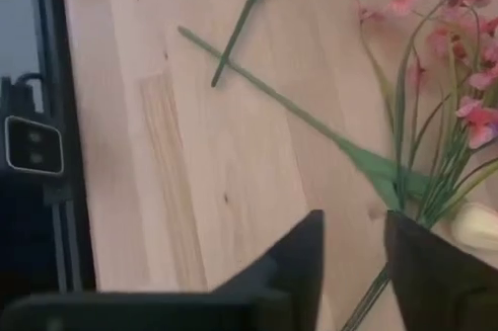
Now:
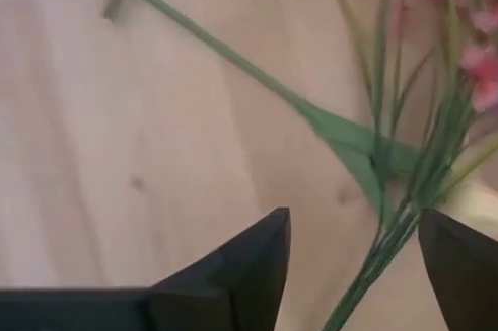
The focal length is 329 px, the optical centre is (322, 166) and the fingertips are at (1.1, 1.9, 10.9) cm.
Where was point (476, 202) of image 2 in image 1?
[478, 220]
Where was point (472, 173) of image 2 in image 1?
[469, 195]
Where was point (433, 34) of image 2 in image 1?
[445, 89]
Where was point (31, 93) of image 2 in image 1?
[164, 137]
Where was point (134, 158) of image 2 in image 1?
[224, 180]
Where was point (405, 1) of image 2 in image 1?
[421, 65]
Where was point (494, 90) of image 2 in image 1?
[485, 132]
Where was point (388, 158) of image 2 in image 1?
[406, 183]
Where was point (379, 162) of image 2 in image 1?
[400, 186]
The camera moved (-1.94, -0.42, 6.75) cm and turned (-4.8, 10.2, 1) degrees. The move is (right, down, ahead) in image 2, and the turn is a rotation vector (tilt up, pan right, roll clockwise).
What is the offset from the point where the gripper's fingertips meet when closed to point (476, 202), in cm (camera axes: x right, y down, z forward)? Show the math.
In image 1: (478, 220)
Lens distortion: small
Corrected for the turn = (478, 220) rotated by (4.8, -10.2, -1) degrees = (411, 187)
Disparity in x = 411 - 476 = -65 px
Pixels from centre = 411 - 322 = 89 px
Depth = (focal length * move right - pixels from centre * move ahead) / disparity = (329 * (-1.94) - 89 * 6.75) / (-65) = (-638.26 - 600.75) / (-65) = -1239.01 / (-65) = 19.1 cm
Right of the camera = (x - centre x) * depth / focal length = (476 - 322) * 19.1 / 329 = 8.9 cm
Down from the camera = (y - centre y) * depth / focal length = (202 - 166) * 19.1 / 329 = 2.1 cm
Offset = (right, down, depth) - fingertips = (8.9, 2.1, 19.1) - (1.1, 1.9, 10.9) = (7.8, 0.2, 8.2) cm
Would closing now pinch that exact spot? no
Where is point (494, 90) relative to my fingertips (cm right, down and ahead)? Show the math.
In image 1: (485, 132)
Lens distortion: small
Corrected for the turn = (485, 132) rotated by (4.8, -10.2, -1) degrees = (418, 105)
Disparity in x = 418 - 494 = -76 px
Pixels from centre = 418 - 322 = 96 px
Depth = (focal length * move right - pixels from centre * move ahead) / disparity = (329 * (-1.94) - 96 * 6.75) / (-76) = (-638.26 - 648) / (-76) = -1286.26 / (-76) = 16.9 cm
Right of the camera = (x - centre x) * depth / focal length = (494 - 322) * 16.9 / 329 = 8.8 cm
Down from the camera = (y - centre y) * depth / focal length = (90 - 166) * 16.9 / 329 = -3.9 cm
Offset = (right, down, depth) - fingertips = (8.8, -3.9, 16.9) - (1.1, 1.9, 10.9) = (7.7, -5.8, 6.0) cm
Would closing now pinch that exact spot? no
